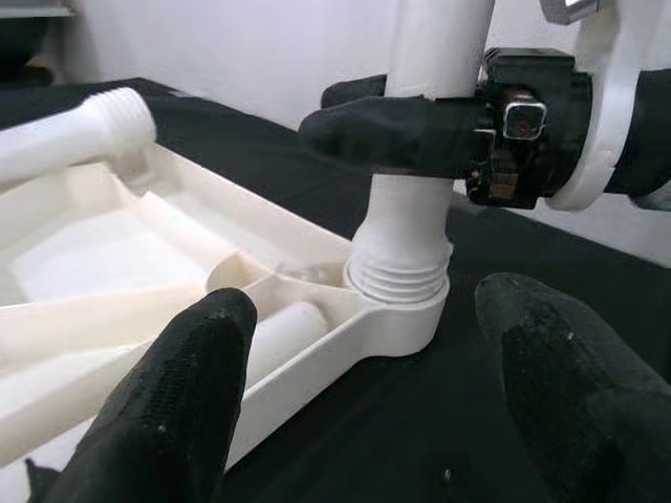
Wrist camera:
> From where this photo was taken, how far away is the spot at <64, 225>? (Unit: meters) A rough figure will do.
About 0.33 meters
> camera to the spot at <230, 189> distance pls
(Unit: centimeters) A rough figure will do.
About 34 centimeters
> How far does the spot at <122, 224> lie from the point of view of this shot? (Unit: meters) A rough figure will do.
About 0.33 meters
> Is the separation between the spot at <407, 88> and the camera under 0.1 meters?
No
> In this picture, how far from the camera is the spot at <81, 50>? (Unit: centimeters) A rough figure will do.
About 84 centimeters
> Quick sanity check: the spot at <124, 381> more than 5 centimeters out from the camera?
Yes
